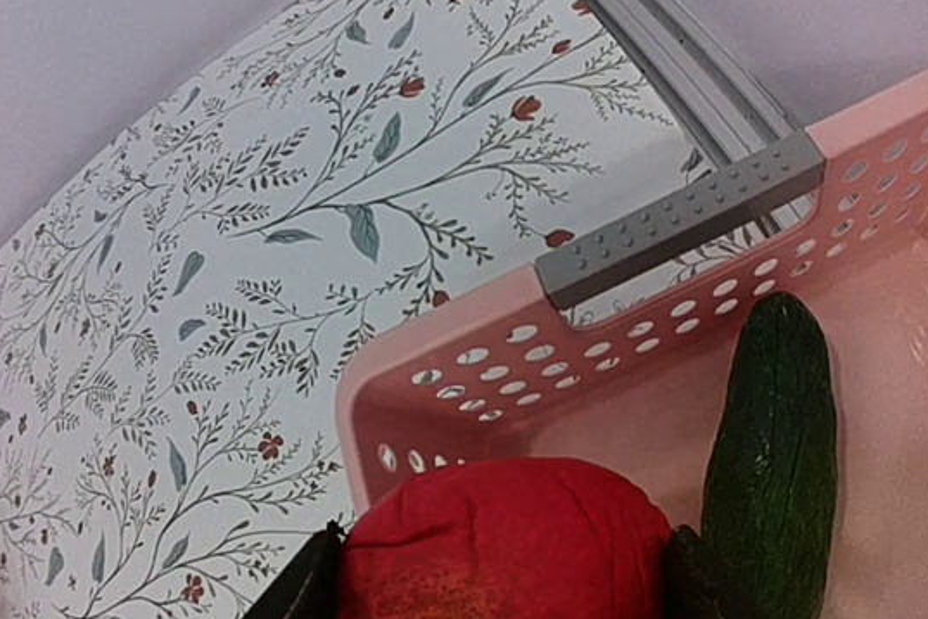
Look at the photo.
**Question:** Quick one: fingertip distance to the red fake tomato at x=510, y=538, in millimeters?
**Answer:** 23 mm

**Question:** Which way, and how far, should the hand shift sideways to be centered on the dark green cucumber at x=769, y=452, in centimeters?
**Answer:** 7.5 cm right

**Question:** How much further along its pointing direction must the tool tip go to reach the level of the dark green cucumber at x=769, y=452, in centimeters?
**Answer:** 4.6 cm

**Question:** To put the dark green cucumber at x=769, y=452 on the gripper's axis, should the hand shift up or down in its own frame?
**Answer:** down

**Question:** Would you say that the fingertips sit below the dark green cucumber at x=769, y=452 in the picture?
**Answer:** yes

